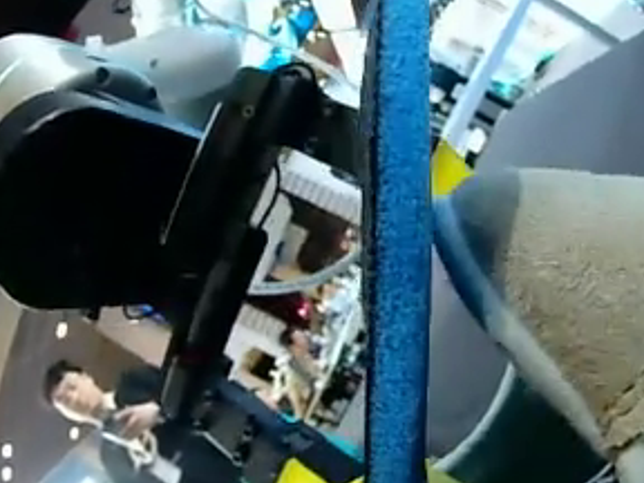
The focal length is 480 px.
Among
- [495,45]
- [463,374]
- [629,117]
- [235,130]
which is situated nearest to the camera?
[235,130]

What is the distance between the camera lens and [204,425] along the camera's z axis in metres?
0.170

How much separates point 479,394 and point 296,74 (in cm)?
29.0

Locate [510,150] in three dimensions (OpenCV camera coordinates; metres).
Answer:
(0.275, -0.140, 0.655)

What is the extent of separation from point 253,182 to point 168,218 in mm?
34

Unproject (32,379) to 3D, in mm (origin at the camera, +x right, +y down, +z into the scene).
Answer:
(-4596, 1927, 6137)

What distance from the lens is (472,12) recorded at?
3.990 m

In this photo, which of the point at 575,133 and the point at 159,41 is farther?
the point at 575,133

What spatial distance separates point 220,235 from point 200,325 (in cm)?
3.4

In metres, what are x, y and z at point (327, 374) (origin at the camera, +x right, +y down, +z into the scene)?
(0.025, 0.901, 3.140)

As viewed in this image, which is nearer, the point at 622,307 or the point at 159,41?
the point at 622,307

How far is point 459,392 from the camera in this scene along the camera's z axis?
0.385 meters

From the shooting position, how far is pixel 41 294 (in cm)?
13.4

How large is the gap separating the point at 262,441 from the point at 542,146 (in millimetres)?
482

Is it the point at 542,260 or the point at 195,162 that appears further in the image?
the point at 195,162

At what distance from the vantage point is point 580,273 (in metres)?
0.049

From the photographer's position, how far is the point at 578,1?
290.8cm

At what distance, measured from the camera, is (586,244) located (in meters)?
0.050

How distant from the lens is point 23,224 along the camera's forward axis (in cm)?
12.0

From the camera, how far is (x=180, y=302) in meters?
0.172

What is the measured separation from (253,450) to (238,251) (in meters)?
0.070

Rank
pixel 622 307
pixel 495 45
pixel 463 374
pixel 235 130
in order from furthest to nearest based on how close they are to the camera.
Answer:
1. pixel 495 45
2. pixel 463 374
3. pixel 235 130
4. pixel 622 307

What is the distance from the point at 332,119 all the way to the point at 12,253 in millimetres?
109
